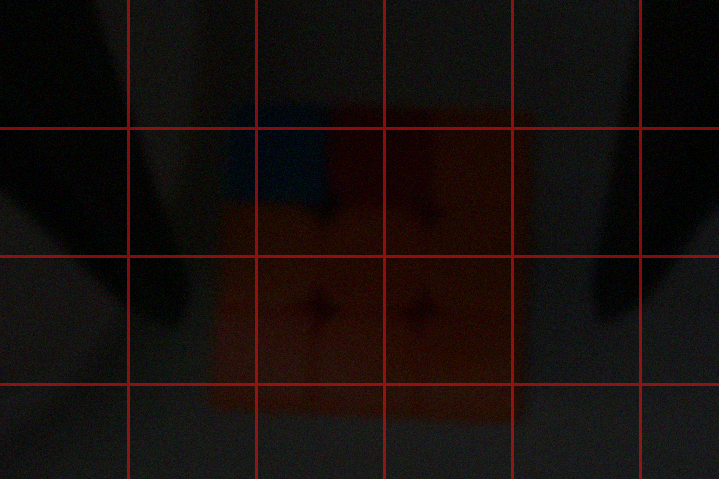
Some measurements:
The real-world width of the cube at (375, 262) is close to 0.057 metres.
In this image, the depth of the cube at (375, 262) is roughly 0.121 metres.
